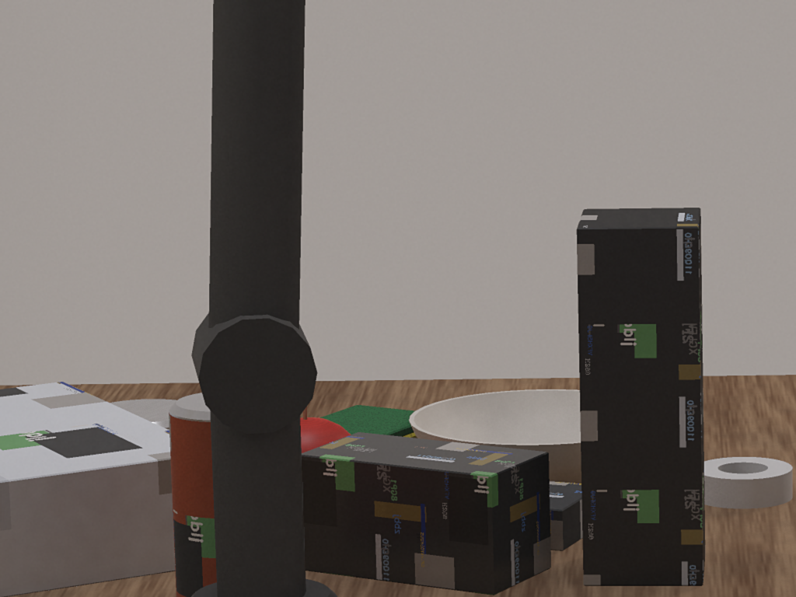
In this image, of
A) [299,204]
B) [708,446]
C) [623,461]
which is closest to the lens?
[299,204]

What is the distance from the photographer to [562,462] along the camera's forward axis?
2173 millimetres

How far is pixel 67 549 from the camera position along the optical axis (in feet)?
6.615

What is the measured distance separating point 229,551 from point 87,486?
20.2cm

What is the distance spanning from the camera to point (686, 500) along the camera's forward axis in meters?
1.975

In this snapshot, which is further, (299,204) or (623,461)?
(623,461)

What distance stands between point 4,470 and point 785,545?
469mm

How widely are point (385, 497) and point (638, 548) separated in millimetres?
150

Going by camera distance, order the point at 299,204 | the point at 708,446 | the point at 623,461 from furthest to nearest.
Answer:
the point at 708,446 > the point at 623,461 > the point at 299,204

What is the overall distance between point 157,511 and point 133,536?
2.1 centimetres

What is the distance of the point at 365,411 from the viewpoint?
232.1cm

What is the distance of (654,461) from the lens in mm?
1973

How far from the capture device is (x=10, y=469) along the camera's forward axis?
202.1cm

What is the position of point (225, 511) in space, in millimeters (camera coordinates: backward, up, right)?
(-1836, -113, -92)

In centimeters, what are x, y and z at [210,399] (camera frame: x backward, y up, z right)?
(-180.4, -5.3, -9.8)

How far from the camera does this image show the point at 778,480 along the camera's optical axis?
2167mm

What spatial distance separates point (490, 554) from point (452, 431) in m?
0.328

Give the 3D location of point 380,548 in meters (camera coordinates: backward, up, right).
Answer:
(-2.011, -0.146, -0.010)

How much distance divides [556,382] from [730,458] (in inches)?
14.29

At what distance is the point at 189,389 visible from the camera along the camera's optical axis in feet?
8.452

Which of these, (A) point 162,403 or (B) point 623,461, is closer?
(B) point 623,461

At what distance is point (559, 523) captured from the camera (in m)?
2.068

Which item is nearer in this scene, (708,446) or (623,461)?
(623,461)
